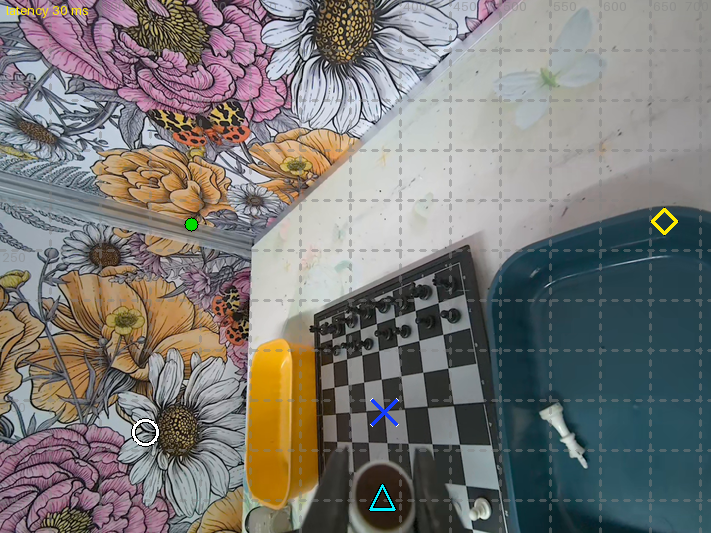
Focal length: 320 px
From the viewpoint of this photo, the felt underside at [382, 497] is 0.068m away.
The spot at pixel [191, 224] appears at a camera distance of 0.880m.
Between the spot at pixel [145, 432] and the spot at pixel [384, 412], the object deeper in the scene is the spot at pixel [145, 432].
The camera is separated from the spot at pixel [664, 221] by 0.198m.
